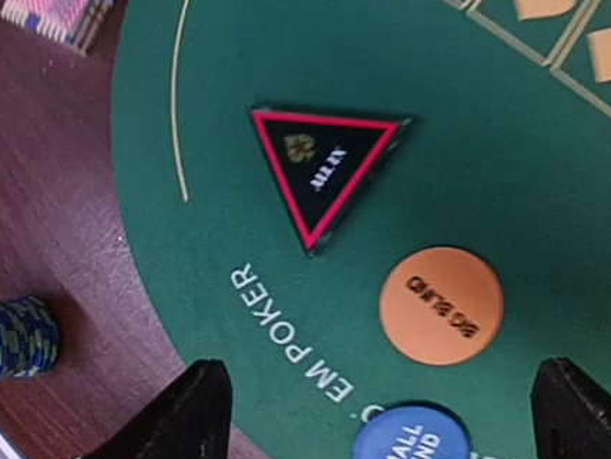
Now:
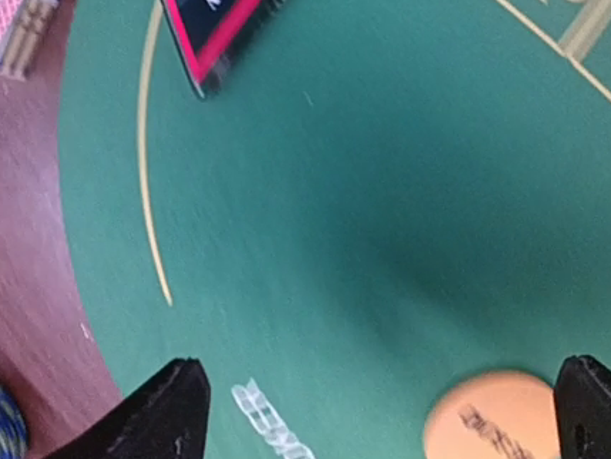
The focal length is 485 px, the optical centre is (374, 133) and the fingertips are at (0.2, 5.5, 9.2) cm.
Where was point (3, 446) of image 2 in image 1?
[38, 343]
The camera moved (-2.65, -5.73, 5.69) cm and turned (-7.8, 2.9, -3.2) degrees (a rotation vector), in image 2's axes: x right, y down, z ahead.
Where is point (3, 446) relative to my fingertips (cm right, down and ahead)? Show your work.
In image 1: (38, 343)
Lens distortion: too large to triangulate
Depth by eye ~ 12.5 cm
Right of the camera ~ -14.9 cm
Down from the camera ~ 12.6 cm
From the fingertips = (right, down, depth) - fingertips = (-14.9, 12.6, 12.5) - (0.2, 5.5, 9.2) = (-15.1, 7.1, 3.3) cm
Between the fingers? no
